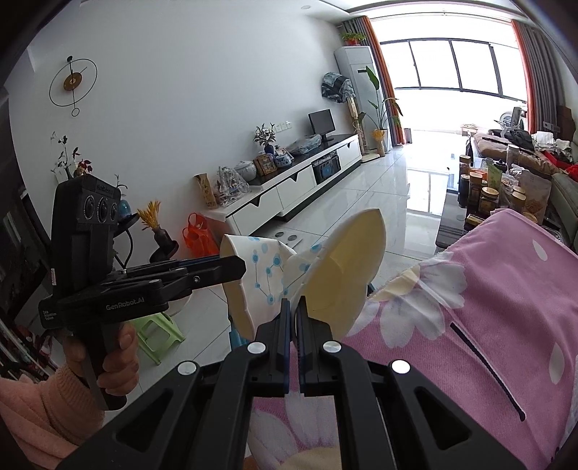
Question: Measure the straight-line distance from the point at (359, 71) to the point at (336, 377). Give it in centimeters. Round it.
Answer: Approximately 339 cm.

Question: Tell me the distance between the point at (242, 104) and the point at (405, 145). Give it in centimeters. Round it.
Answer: Approximately 261 cm.

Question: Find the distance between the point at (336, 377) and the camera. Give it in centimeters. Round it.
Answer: Approximately 7 cm.

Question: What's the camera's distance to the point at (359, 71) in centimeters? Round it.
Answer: Approximately 219 cm.

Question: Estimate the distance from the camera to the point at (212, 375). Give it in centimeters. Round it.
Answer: Approximately 7 cm.

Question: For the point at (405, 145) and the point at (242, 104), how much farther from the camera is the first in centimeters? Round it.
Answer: Approximately 127 cm.

